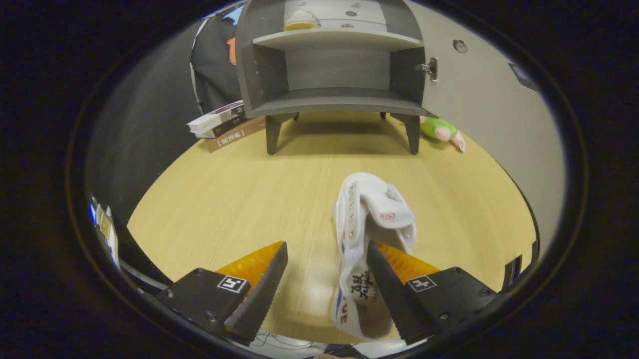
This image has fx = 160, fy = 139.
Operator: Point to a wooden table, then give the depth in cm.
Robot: column 224, row 199, 26.3 cm
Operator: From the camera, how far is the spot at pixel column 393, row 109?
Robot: 24.9 cm
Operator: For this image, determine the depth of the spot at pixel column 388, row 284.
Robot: 8.3 cm
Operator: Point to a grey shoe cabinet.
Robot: column 335, row 65
